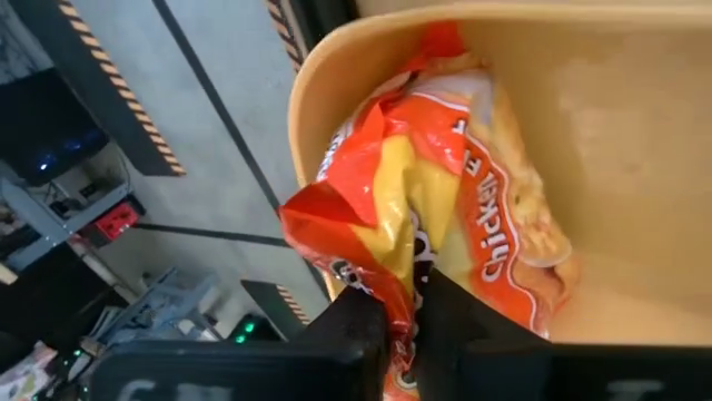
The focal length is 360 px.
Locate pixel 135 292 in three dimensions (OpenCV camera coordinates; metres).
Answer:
(-2.272, 0.892, 3.622)

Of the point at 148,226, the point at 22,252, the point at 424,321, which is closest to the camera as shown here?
the point at 424,321

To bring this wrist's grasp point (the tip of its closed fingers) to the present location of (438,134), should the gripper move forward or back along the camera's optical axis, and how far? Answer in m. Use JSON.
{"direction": "back", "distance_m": 0.023}

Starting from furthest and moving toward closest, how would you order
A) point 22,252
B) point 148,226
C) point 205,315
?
point 205,315
point 148,226
point 22,252

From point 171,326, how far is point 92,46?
2096 millimetres

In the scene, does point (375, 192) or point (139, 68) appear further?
point (139, 68)

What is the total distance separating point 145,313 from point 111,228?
0.942 metres

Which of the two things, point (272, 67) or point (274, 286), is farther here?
point (274, 286)

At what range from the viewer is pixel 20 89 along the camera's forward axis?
1810 millimetres

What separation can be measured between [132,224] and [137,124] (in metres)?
1.134

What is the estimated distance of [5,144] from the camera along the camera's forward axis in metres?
1.749

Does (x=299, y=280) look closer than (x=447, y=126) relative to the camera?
No

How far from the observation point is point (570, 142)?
0.144m

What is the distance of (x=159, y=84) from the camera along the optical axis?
5.325 ft

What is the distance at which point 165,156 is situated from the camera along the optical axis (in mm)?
1987

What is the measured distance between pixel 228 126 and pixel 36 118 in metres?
1.141

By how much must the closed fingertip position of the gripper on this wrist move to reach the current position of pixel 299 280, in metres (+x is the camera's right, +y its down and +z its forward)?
(-0.369, 0.439, 2.073)

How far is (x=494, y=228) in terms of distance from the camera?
0.110 m

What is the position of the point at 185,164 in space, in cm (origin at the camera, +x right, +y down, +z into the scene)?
(-94.6, -21.8, 195.2)

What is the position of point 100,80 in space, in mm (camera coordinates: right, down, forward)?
(-1315, -628, 1813)

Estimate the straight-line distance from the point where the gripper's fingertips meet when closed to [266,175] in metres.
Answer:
1.657

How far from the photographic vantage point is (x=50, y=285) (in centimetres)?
280.2

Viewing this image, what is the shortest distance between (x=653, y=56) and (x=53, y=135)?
252.8 centimetres

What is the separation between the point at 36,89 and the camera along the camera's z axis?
6.108 feet

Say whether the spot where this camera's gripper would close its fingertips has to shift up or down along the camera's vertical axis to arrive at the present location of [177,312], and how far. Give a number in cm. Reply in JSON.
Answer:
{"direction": "down", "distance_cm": 85.8}

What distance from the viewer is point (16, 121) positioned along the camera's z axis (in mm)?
1793

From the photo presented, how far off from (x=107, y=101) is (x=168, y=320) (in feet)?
5.835
